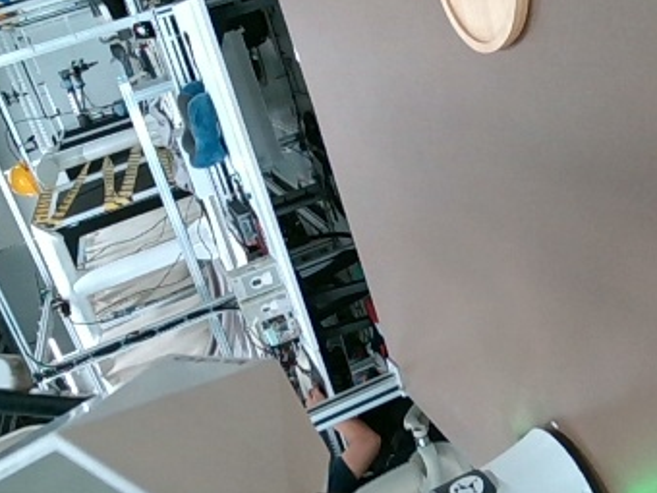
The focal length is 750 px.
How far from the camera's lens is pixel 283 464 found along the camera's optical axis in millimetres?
161

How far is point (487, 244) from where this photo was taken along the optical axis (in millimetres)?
792

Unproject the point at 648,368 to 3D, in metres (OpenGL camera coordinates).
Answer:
(0.253, -0.096, -0.578)

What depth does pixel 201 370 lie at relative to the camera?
0.198 m

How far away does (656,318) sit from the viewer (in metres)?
0.547

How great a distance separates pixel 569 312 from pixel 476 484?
21.9cm

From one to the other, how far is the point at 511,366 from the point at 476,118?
0.992ft

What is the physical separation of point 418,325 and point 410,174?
0.296 meters

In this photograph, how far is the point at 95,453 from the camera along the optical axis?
0.487 ft

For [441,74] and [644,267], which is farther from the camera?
[441,74]

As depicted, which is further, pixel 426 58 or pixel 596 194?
pixel 426 58

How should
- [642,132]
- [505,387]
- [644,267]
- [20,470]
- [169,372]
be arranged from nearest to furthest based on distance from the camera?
[20,470], [169,372], [642,132], [644,267], [505,387]

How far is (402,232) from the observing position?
1.061 m

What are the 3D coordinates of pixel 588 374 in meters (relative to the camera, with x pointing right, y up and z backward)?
(0.240, -0.118, -0.678)

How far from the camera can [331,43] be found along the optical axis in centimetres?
106.2

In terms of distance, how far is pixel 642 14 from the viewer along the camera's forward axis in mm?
452

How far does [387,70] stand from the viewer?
35.13 inches

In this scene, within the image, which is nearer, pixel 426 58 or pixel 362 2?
pixel 426 58

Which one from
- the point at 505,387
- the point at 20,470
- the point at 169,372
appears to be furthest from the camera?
the point at 505,387

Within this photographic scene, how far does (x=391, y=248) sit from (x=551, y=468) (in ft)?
1.545

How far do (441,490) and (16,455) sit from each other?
2.274 feet

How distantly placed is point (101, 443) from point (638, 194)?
0.456 metres

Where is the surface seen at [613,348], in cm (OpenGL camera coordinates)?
(24.0, -8.6, -62.0)
